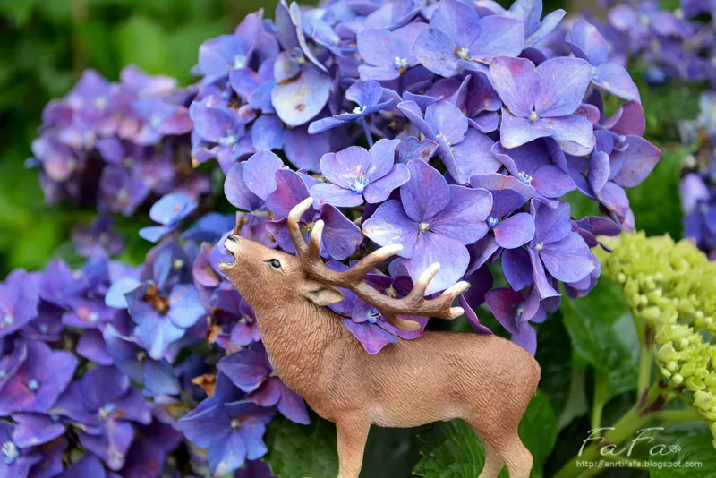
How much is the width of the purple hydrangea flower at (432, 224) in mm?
34 millimeters
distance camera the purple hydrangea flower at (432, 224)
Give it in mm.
383 millimeters
